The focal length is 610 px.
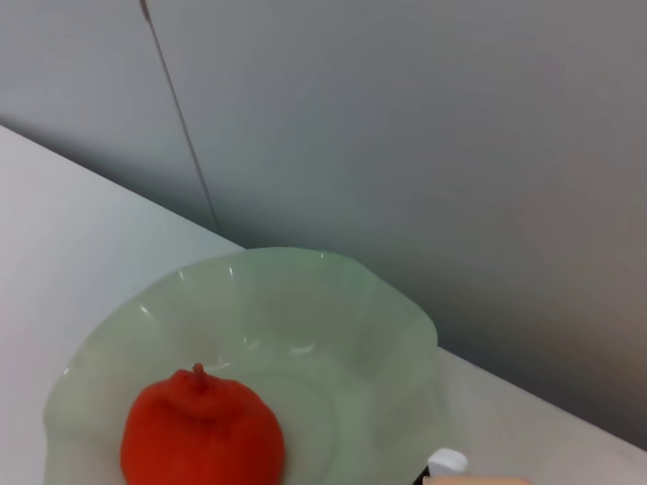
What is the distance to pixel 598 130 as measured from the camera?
0.934ft

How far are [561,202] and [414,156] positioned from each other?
0.088 m

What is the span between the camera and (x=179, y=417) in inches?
12.27

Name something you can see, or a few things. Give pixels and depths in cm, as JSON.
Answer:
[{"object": "plate", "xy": [335, 303], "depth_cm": 39.0}, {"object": "orange", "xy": [202, 440], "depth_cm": 30.6}]

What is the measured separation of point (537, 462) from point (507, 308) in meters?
0.101

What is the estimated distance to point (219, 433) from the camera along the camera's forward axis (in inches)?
12.05

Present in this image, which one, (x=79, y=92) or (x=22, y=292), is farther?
(x=79, y=92)

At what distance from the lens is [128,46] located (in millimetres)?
473

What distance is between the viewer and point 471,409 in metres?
0.366

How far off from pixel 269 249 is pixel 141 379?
0.113 m

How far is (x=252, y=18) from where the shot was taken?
1.227 feet

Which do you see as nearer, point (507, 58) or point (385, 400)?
point (507, 58)

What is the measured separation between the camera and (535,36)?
0.274 metres

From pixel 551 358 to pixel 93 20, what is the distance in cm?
41.9

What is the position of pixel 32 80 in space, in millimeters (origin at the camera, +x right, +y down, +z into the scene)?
(-292, -161, 607)

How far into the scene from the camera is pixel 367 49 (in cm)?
33.5

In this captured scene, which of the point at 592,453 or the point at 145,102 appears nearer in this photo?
the point at 592,453

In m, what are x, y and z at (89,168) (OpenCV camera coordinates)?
(-0.256, -0.081, 0.657)
